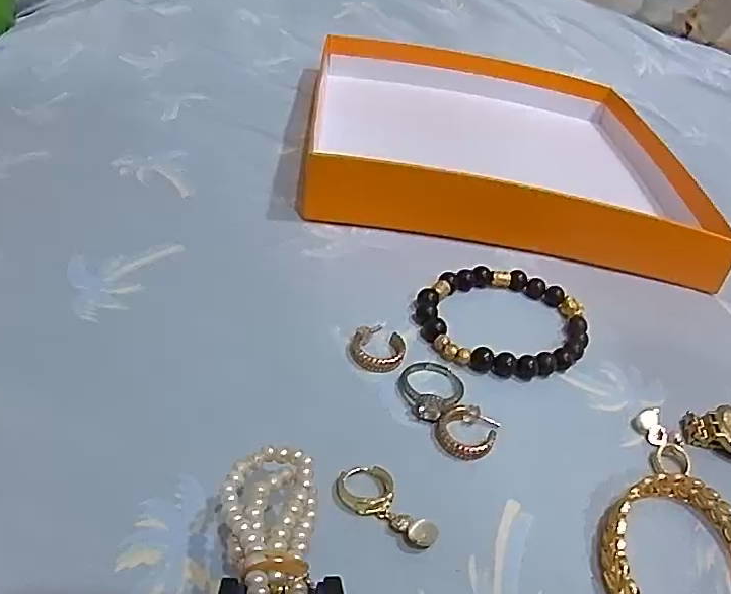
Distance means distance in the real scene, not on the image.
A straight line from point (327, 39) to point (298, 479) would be 33.5 cm long.
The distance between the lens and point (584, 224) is 26.2 cm.
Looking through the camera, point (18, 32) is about 45.3 cm away.
